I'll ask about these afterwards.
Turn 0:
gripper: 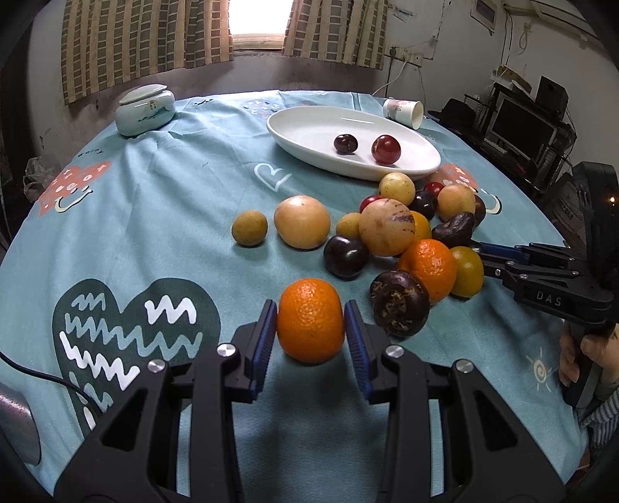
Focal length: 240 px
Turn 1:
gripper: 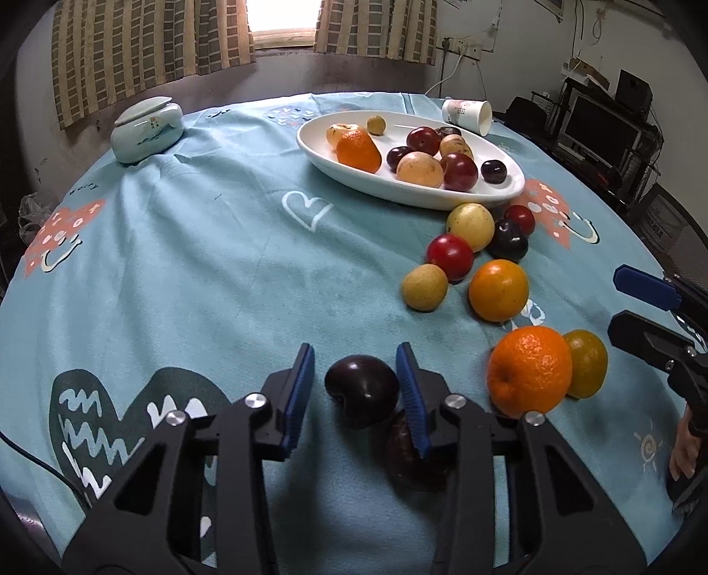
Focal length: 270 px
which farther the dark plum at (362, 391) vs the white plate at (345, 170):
the white plate
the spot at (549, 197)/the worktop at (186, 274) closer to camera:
the worktop at (186, 274)
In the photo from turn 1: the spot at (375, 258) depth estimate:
18 cm
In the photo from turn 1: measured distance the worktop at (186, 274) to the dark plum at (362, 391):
14 cm
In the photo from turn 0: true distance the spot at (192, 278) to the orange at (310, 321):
10 cm
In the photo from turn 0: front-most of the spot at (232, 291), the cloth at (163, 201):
the spot at (232, 291)
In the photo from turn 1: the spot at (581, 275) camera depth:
19 cm
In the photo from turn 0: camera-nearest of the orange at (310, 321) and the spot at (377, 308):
the orange at (310, 321)
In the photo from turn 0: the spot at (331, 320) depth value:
11 cm
